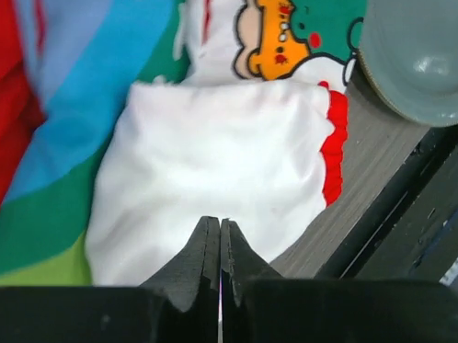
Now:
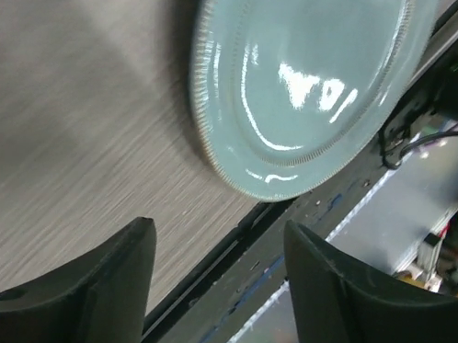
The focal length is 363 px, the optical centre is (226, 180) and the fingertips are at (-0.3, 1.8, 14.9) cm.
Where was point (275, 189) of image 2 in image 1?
[434, 116]
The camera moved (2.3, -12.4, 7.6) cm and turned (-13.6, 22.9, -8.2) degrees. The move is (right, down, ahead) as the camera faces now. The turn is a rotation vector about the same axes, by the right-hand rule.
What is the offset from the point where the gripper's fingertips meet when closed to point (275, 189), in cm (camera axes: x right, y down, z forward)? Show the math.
Same point in image 1: (434, 116)
Lens distortion: small
Corrected for the turn = (434, 116) rotated by (13.6, -22.9, 8.2) degrees = (288, 55)
Parallax in y = 55 - 189 = -134 px
Pixels from centre = 55 - 180 = -125 px
Depth = (focal length * move down - pixels from centre * move ahead) / parallax = (363 * (-12.4) - (-125) * 7.6) / (-134) = (-4501.2 - (-950)) / (-134) = -3551.2 / (-134) = 26.5 cm
Right of the camera = (x - centre x) * depth / focal length = (275 - 226) * 26.5 / 363 = 3.6 cm
Down from the camera = (y - centre y) * depth / focal length = (189 - 180) * 26.5 / 363 = 0.7 cm
Offset = (right, down, depth) - fingertips = (3.6, 0.7, 26.5) - (-0.3, 1.8, 14.9) = (3.9, -1.1, 11.6) cm
If I closed now, would that point be between the fingertips? no
